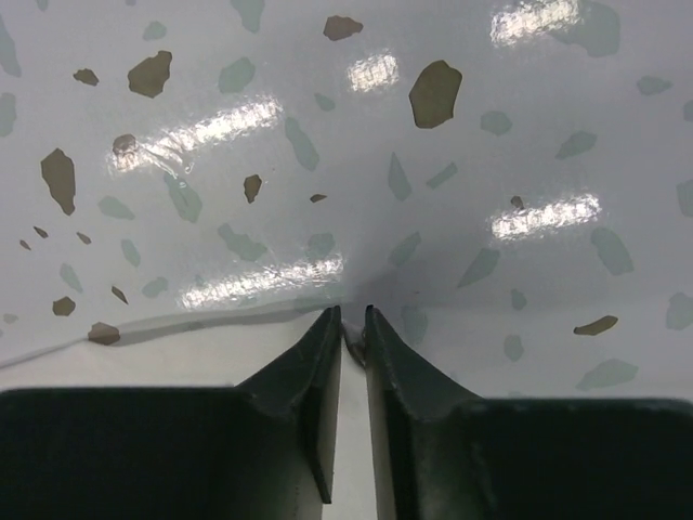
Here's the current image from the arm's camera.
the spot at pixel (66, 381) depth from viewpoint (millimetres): 206
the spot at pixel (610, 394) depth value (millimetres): 157
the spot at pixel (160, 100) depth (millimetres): 139
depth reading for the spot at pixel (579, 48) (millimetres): 113
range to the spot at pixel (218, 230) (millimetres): 156
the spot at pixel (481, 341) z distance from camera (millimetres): 157
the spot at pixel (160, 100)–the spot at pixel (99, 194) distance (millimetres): 46
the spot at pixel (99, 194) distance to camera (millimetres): 158
